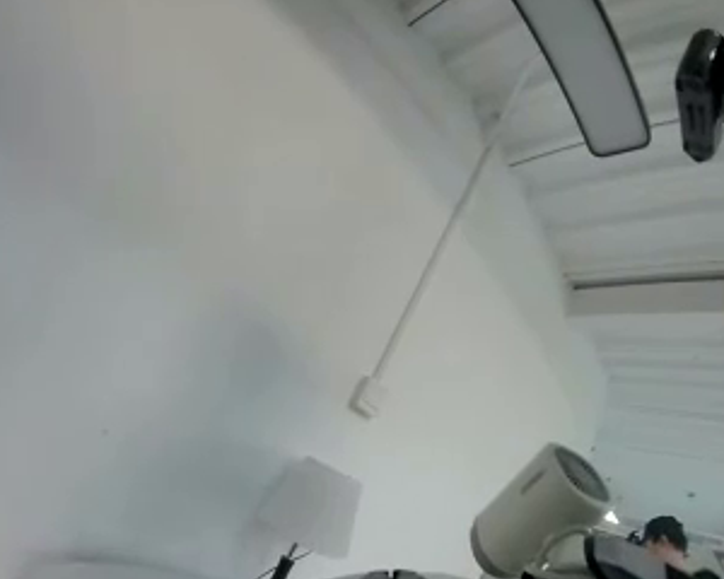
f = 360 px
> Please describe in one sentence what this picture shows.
The picture shows a tilted, upward view of a pale wall and a ridged white ceiling, with a light panel overhead, a rounded off-white device near the bottom, and a person in a dark cap at the lower right.
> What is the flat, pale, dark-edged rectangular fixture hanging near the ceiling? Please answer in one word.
Light
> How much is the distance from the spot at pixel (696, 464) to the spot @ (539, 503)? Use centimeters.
That's roughly 386.2 cm.
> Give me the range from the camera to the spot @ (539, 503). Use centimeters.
It's roughly 21.9 cm from the lens.
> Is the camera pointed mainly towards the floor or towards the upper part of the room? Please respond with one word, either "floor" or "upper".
Upper
